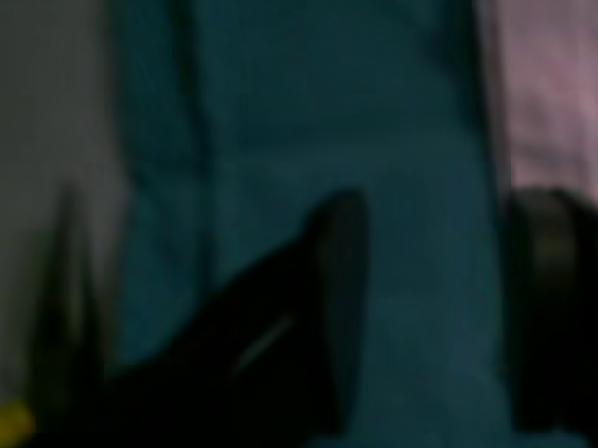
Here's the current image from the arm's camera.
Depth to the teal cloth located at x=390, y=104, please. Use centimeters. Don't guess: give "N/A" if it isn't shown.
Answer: About 18.5 cm
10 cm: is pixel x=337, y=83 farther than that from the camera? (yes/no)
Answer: Yes
